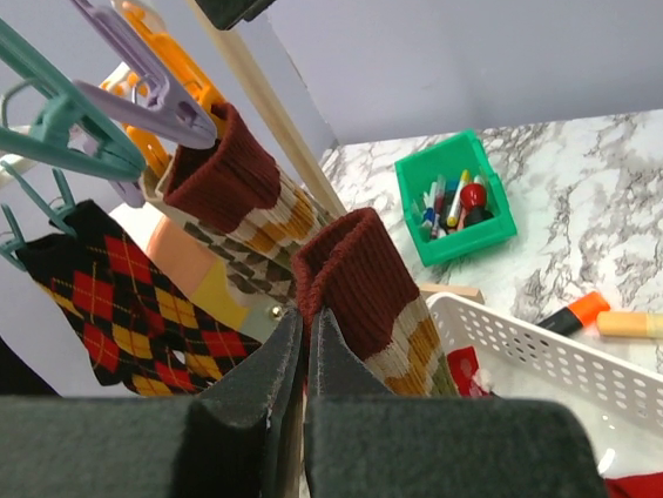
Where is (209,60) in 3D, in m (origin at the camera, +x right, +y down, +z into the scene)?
(-0.208, -0.321, 0.789)

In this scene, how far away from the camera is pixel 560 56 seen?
26.78 inches

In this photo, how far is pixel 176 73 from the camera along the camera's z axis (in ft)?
0.711

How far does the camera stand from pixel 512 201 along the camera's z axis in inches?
24.90

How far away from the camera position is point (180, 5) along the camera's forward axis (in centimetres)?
74.2

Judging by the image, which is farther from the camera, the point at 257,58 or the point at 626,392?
the point at 257,58

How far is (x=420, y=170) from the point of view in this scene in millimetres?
689

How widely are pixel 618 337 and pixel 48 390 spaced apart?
55.4 centimetres

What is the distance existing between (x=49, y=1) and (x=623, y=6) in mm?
749

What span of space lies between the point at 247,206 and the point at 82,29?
574 millimetres

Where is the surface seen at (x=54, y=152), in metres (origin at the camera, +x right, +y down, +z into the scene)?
(-0.069, -0.024, 0.115)

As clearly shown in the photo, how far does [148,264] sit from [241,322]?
193mm

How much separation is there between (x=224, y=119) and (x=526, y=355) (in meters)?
0.349

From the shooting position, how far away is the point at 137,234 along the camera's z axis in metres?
0.510

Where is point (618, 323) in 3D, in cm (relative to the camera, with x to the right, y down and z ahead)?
(27.1, 7.0, 42.7)

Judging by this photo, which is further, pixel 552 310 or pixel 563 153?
pixel 563 153

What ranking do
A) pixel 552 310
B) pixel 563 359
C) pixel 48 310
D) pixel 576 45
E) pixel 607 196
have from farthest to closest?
1. pixel 576 45
2. pixel 48 310
3. pixel 607 196
4. pixel 552 310
5. pixel 563 359

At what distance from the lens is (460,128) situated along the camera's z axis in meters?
0.860

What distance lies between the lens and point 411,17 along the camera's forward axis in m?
0.746

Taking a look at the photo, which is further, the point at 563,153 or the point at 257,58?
the point at 257,58

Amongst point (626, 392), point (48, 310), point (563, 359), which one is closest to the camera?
point (626, 392)

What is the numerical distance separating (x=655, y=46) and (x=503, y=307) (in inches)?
16.63

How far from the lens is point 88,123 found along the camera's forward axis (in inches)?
4.73
